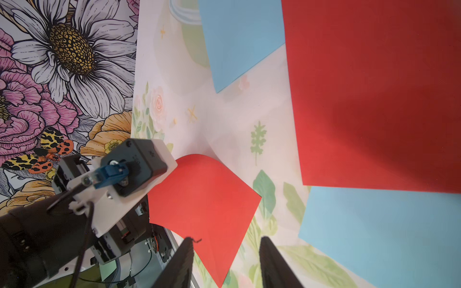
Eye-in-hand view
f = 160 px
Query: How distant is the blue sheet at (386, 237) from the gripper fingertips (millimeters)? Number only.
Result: 124
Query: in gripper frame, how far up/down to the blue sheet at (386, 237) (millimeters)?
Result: 21 down
